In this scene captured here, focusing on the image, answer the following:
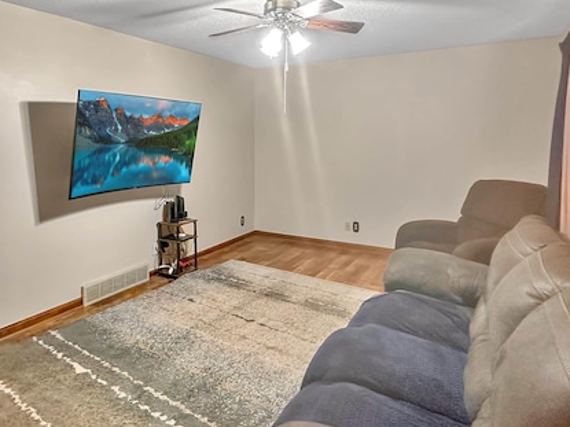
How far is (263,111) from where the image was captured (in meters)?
5.33

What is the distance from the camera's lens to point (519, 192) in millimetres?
3319

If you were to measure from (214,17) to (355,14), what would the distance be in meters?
1.09

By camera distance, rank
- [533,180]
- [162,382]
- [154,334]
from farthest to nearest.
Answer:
[533,180] > [154,334] > [162,382]

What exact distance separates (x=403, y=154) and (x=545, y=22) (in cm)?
176

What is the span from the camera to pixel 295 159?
5.25 metres

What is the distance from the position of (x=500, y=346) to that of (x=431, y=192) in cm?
343

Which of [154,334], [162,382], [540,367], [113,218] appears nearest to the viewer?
[540,367]

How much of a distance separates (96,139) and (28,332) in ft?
5.00

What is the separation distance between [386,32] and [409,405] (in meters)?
3.13

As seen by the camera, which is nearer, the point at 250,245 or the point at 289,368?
the point at 289,368

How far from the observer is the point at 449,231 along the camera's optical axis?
3556 mm

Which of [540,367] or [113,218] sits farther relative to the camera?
[113,218]

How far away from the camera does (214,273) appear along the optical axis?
4011mm

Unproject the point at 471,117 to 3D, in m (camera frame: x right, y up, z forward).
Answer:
(1.94, 1.04, 4.34)

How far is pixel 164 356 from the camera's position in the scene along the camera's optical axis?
254 centimetres

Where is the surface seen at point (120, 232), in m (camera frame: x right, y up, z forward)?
(-1.56, -0.18, 3.55)

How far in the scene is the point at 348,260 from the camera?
469 cm

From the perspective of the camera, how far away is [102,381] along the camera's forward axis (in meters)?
2.25

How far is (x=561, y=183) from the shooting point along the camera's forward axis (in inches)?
114

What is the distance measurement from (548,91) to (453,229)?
5.90 ft

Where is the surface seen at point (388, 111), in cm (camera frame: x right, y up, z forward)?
(118, 121, 468)

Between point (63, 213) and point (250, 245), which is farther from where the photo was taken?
point (250, 245)
